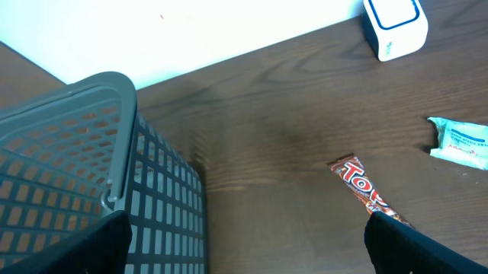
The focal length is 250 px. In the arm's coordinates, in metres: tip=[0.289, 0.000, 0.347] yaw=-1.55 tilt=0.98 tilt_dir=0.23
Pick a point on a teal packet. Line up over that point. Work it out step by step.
Teal packet: pixel (463, 136)
Going straight down, the gripper lands at: (309, 259)
Gap right in the picture ≈ 0.256 m
Gap up in the picture ≈ 0.170 m
Picture right, in the arm's axes = (cos(yaw), sin(yaw)) = (cos(-1.55), sin(-1.55)) = (0.021, -1.000)
Picture up, in the arm's axes = (-sin(yaw), cos(yaw)) = (1.000, 0.021)
Move = gap right × picture right + gap up × picture up = 0.256 × (0.021, -1.000) + 0.170 × (1.000, 0.021) = (0.175, -0.252) m
Target = tip + move = (0.289, 0.000) + (0.175, -0.252) = (0.464, -0.252) m
Length of the move = √(0.175² + (-0.252)²) = 0.307 m
Lined up before the move (within 0.02 m)? 0.307 ≥ 0.02, so no
